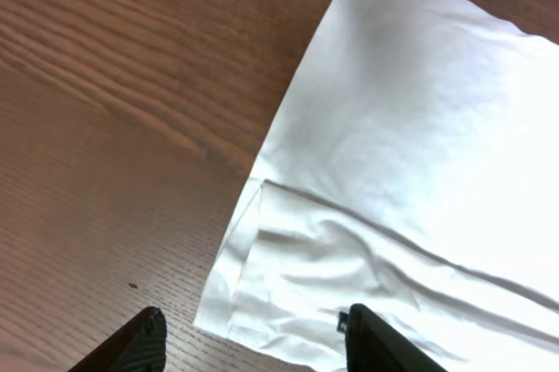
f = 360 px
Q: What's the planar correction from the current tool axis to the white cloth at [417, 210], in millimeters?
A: right 118 millimeters / down 46 millimeters
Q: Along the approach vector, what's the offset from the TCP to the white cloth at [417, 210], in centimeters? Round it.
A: about 15 centimeters
